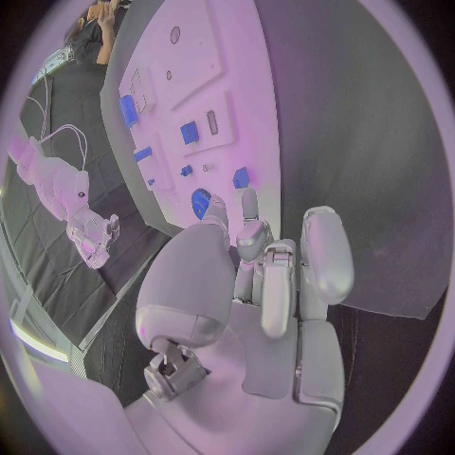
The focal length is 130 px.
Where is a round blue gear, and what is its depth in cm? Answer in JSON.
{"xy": [201, 198], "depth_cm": 21.9}
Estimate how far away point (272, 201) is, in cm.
16.7
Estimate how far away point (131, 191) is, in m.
0.518
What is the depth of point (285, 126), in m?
0.115
